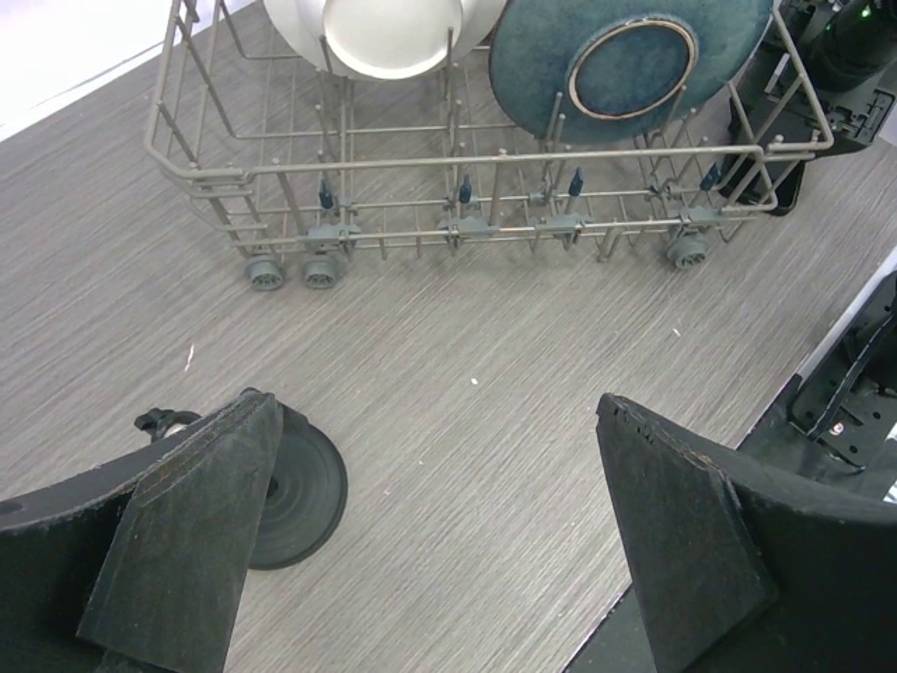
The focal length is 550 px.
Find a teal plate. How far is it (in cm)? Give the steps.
Location: (618, 56)
Edges: (489, 72), (736, 72)
Span in pixels = 736 - 489 = 247 px
Physical span ≈ 19.7 cm
Distance = focal length × physical span / span in pixels = 550 × 19.7 / 247 = 43.9 cm
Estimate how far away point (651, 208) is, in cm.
52.8
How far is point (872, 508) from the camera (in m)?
0.071
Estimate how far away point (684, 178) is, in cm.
54.1
